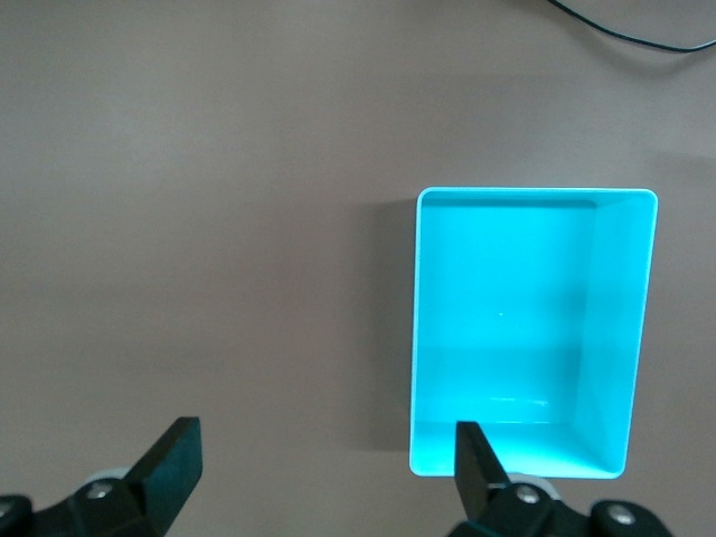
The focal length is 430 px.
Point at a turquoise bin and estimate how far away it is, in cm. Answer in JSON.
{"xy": [533, 274], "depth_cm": 54.8}
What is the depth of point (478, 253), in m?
0.545
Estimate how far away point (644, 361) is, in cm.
56.1
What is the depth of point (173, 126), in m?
0.524
